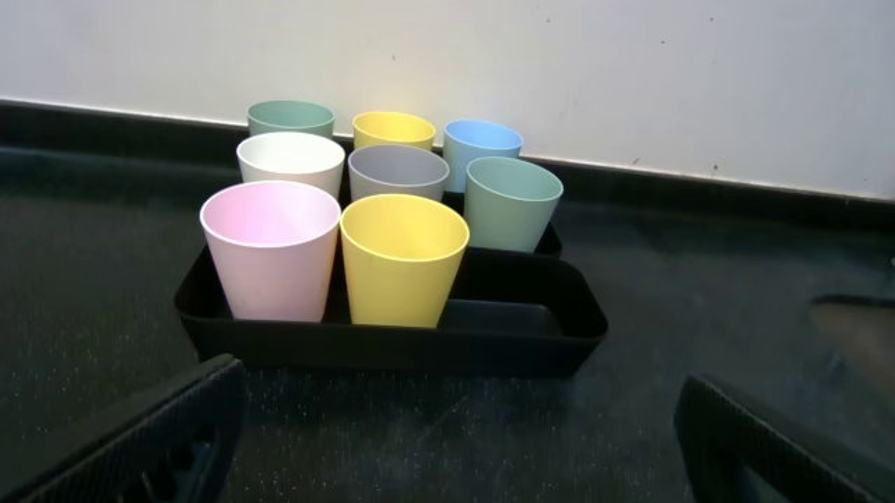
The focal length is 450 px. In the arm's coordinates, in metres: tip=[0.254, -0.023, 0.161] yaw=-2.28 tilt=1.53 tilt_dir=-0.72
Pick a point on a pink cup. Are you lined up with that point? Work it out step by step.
Pink cup: at (273, 252)
Going straight down, the gripper lands: below the picture
Gap right in the picture ≈ -0.086 m
Gap up in the picture ≈ 0.131 m
Picture right, in the arm's axes = (cos(yaw), sin(yaw)) = (cos(-2.28), sin(-2.28)) = (-0.651, -0.759)
Picture up, in the arm's axes = (-sin(yaw), cos(yaw)) = (0.759, -0.651)
Move = gap right × picture right + gap up × picture up = -0.086 × (-0.651, -0.759) + 0.131 × (0.759, -0.651) = (0.155, -0.020) m
Goal = tip + move = (0.254, -0.023) + (0.155, -0.020) = (0.409, -0.043) m
Distance to move = √(0.155² + (-0.020)²) = 0.156 m
Lined up (within 0.02 m)? 0.156 ≥ 0.02, so no
